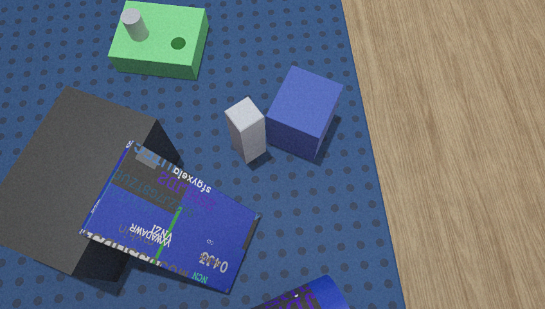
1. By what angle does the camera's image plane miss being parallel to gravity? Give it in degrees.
Around 69°.
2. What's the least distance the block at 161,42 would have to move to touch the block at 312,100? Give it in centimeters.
Around 8.4 cm.
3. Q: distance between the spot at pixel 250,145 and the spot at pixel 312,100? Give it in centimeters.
Around 5.8 cm.
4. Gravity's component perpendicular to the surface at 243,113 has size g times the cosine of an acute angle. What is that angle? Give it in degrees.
Around 0°.
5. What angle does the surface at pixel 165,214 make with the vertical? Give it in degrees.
Around 46°.
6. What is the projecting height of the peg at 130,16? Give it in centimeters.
Around 2.3 cm.
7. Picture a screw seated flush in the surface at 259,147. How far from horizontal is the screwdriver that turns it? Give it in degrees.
Around 0°.
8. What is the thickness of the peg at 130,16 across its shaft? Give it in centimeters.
Around 1.7 cm.
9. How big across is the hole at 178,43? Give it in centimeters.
Around 1.3 cm.
